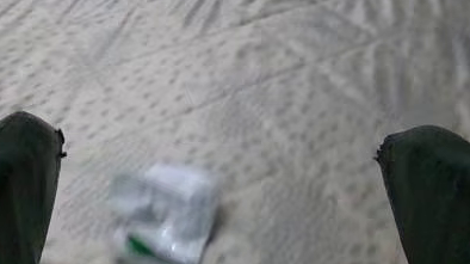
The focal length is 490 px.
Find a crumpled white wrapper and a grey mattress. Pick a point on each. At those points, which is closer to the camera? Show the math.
Crumpled white wrapper: at (165, 220), depth ≈ 32.0 cm
Grey mattress: at (305, 65), depth ≈ 48.1 cm
Comparison: 32.0 < 48.1
Closer to the camera: crumpled white wrapper
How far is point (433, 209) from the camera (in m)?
0.082
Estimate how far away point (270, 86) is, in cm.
45.8
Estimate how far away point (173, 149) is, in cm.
40.1
